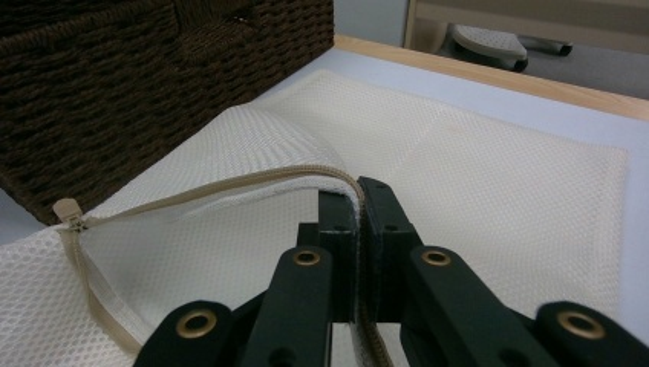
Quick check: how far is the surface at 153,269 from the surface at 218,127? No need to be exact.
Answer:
roughly 14 centimetres
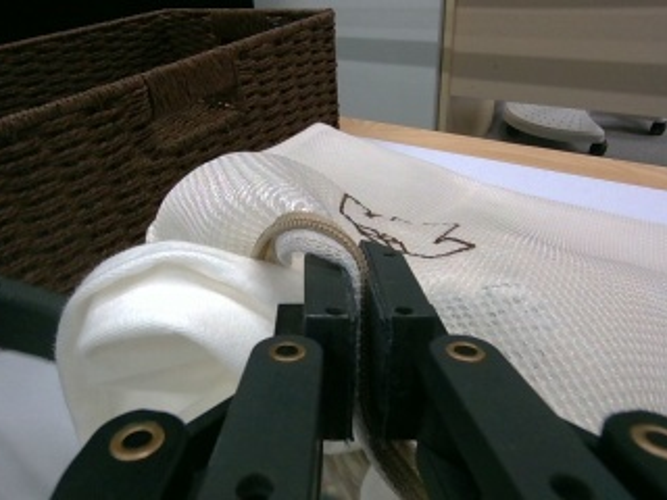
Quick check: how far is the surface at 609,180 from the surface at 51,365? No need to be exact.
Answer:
roughly 43 centimetres
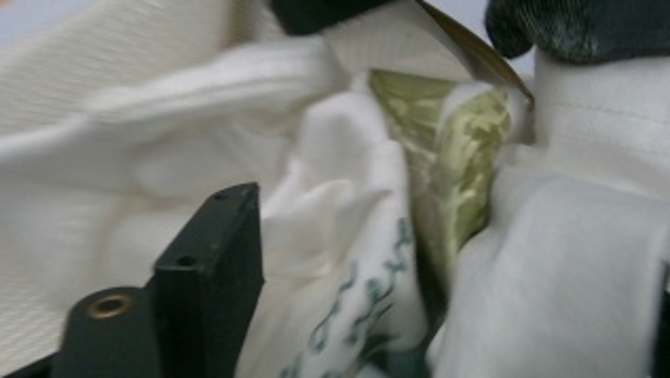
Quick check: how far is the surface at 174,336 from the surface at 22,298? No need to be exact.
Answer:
roughly 15 centimetres
